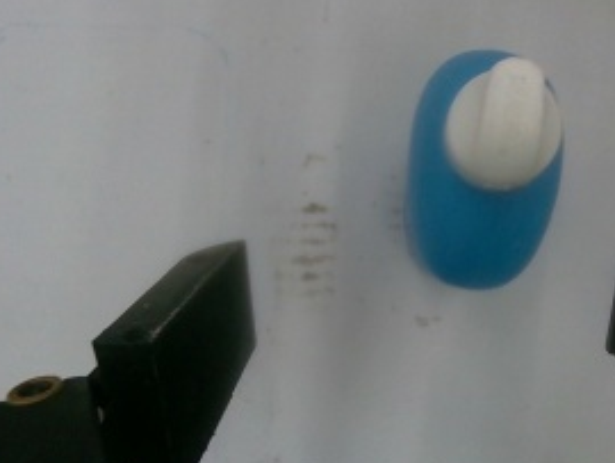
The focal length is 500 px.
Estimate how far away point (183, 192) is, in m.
0.332
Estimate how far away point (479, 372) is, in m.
0.328
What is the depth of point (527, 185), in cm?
15.5
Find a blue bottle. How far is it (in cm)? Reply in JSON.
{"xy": [488, 126], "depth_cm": 13.3}
